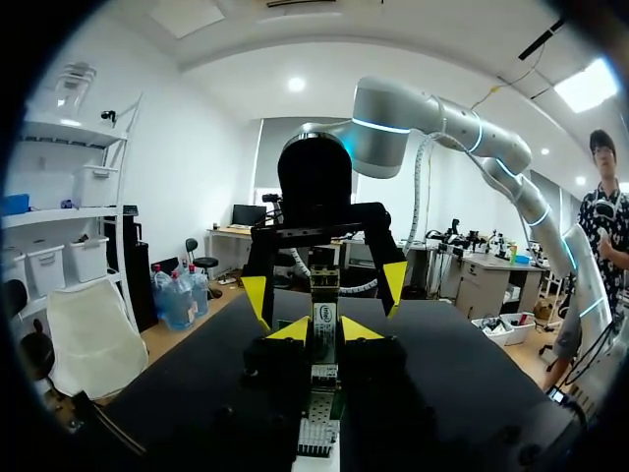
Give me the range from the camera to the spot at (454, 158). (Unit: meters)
2.65 metres
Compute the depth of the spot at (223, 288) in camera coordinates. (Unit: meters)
2.40 metres
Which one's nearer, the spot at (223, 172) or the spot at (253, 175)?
the spot at (223, 172)
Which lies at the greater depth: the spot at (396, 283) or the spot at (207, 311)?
the spot at (207, 311)
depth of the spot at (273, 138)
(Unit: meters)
3.01 metres
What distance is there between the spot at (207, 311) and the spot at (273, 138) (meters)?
2.72 metres
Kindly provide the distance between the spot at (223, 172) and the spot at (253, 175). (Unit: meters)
0.54 metres
